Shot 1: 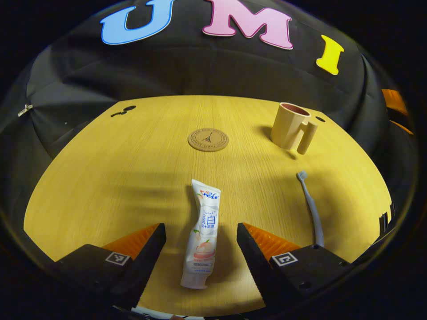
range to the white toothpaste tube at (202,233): 130 mm.
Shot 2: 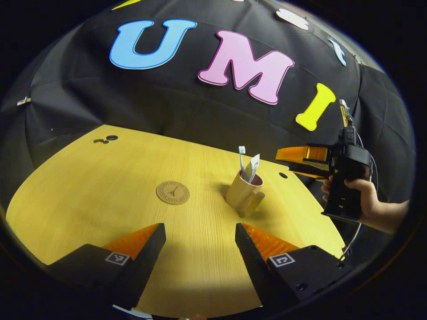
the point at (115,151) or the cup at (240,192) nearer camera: The cup at (240,192).
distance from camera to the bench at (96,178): 276 mm.
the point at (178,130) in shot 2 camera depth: 624 mm.
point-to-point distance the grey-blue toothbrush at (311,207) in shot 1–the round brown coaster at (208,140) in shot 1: 250 mm.
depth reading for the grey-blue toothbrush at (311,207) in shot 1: 183 mm.
